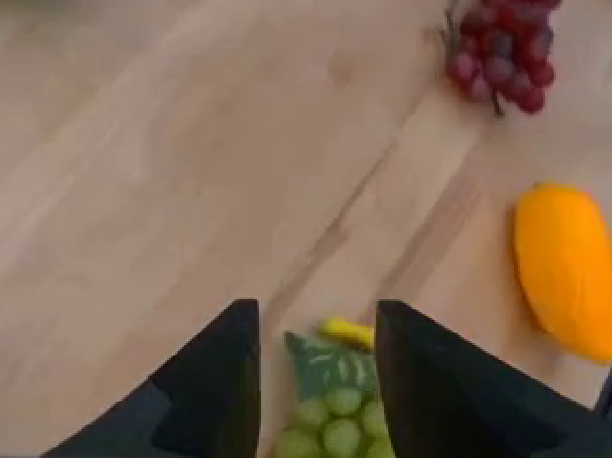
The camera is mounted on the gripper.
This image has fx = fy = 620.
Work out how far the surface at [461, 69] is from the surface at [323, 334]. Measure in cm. roughly 19.6 centimetres
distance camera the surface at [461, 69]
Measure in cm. Somewhere near 40.8 centimetres.
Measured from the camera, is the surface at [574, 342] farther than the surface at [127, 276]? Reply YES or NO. YES.
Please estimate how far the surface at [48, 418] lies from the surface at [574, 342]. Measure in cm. Roughly 30.4 centimetres in a straight line.
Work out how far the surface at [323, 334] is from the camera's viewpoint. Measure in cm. The camera is 34.3 centimetres from the surface at [323, 334].
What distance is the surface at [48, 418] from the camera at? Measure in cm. Estimated at 27.0 centimetres.
